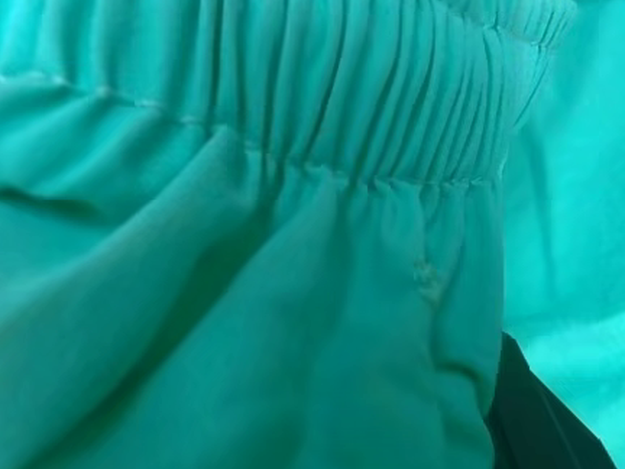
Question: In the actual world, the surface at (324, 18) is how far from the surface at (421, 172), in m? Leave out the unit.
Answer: 0.021

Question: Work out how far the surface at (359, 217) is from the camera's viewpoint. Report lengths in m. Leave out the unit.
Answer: 0.067

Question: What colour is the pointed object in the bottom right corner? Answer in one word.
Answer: Black

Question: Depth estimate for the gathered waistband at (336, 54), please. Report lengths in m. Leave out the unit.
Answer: 0.064

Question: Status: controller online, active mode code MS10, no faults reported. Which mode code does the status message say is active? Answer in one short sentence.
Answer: The active mode code is MS10.

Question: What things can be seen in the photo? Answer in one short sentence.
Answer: There is a teal garment with a gathered elastic band, more teal material behind it, and a dark pointed object.

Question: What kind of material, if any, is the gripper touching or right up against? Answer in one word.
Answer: Fabric

